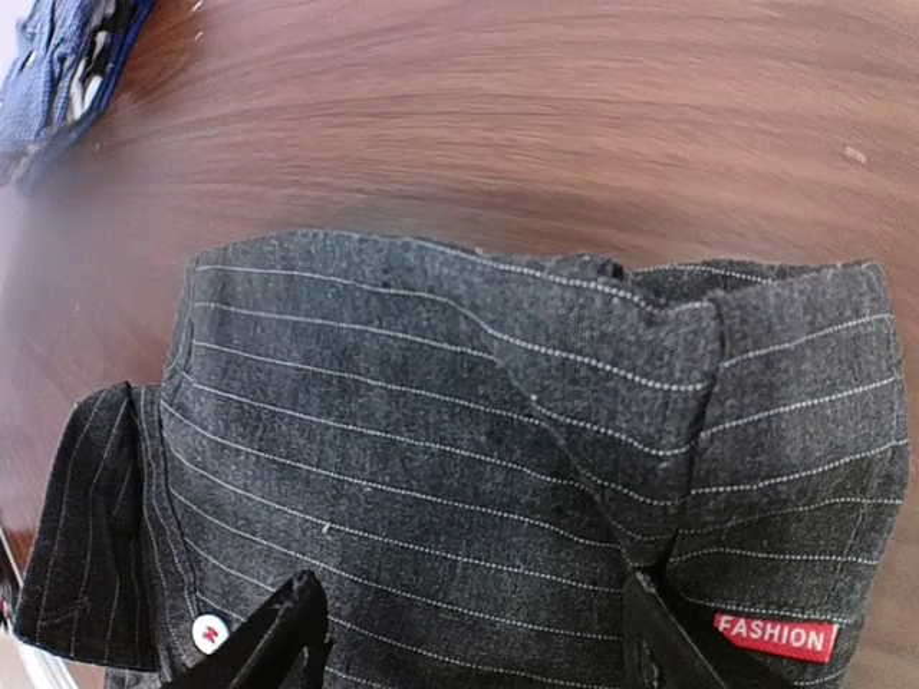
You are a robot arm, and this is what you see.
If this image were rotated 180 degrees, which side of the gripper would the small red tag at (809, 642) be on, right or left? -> left
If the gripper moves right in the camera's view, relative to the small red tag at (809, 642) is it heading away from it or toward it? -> toward it
